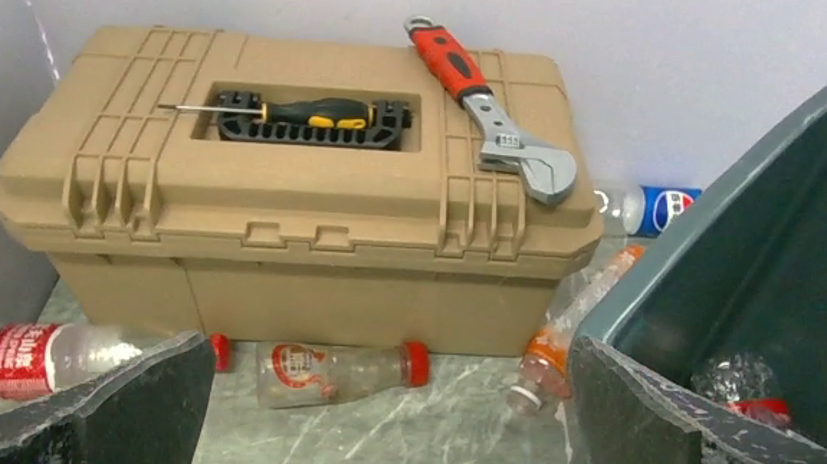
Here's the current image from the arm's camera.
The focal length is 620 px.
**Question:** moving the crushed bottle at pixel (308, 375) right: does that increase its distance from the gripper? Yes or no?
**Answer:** No

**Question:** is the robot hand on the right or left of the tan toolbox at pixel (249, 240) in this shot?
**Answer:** Right

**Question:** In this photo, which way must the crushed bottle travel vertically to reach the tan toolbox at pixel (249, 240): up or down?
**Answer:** Up

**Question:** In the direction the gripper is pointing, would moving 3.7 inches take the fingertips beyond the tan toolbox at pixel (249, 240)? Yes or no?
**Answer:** No

